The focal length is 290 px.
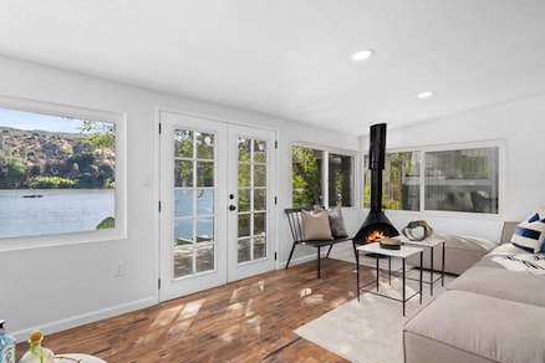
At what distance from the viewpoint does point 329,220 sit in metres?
4.37

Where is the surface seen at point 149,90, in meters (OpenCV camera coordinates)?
(-1.22, -0.88, 2.84)

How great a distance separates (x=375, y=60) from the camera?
271cm

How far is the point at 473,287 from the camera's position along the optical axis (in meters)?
2.37

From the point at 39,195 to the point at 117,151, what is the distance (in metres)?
0.75

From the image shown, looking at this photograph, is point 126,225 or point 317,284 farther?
point 317,284

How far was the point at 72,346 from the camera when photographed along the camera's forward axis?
6.33ft

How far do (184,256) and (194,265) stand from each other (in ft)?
0.54

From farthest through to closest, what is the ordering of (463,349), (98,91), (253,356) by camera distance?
1. (98,91)
2. (253,356)
3. (463,349)

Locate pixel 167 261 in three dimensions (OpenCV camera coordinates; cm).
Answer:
(-111, 84, 289)

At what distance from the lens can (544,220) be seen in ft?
11.9

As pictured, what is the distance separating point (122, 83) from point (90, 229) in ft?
4.48

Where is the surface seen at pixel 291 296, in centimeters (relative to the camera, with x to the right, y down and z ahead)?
(19, 125, 312)

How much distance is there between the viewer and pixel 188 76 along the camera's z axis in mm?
2645

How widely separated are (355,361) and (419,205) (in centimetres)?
387

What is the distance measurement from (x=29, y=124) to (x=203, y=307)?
7.17ft

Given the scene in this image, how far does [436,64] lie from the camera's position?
114 inches

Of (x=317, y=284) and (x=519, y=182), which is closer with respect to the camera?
(x=317, y=284)

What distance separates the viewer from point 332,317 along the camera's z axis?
263 centimetres

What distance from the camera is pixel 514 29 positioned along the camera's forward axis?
7.89 feet

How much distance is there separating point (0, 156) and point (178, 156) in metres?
1.48

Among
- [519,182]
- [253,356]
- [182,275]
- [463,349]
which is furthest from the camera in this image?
[519,182]

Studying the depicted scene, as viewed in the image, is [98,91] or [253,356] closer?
[253,356]
